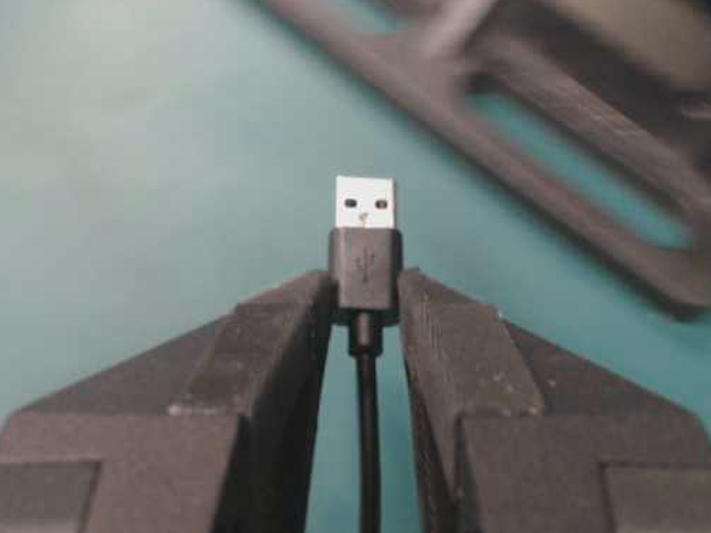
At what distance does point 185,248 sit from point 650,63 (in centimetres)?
12.6

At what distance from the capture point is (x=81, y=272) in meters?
0.219

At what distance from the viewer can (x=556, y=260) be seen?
0.813ft

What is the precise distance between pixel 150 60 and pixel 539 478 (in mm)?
196

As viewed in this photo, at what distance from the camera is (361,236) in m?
0.172

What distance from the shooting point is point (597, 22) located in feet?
0.787

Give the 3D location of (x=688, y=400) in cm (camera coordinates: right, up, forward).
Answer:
(8.5, -3.4, 23.3)

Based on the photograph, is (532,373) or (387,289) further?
(387,289)

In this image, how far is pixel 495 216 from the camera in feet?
0.819

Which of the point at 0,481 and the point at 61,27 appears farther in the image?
the point at 61,27

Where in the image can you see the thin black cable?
[367,458]

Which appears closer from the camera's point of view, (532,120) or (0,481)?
(0,481)

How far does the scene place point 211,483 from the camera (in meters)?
0.077

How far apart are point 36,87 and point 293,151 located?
67 millimetres

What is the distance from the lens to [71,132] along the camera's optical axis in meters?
0.233

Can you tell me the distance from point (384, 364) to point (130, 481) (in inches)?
5.84

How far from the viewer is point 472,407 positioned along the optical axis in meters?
0.092

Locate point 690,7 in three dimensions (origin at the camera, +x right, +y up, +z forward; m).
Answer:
(0.088, 0.068, 0.244)
